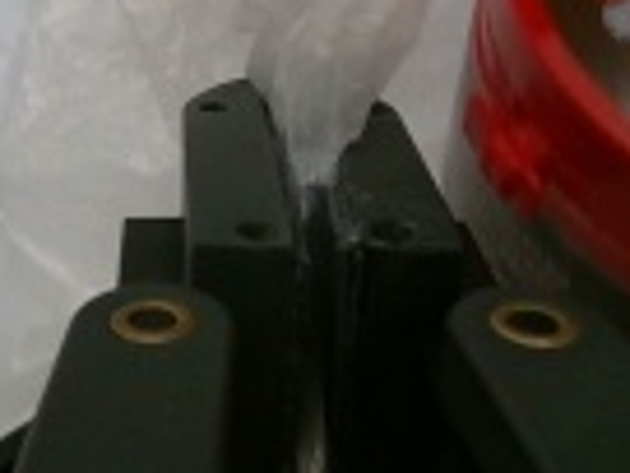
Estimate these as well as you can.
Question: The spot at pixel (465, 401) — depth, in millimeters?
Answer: 70 mm.

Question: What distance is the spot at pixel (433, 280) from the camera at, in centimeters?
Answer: 7.7 cm.

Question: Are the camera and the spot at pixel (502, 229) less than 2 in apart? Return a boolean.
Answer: False

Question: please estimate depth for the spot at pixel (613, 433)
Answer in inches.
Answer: 2.5 in.

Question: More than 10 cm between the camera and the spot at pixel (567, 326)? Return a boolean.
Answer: False

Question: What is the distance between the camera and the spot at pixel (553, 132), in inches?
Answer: 3.6 in.

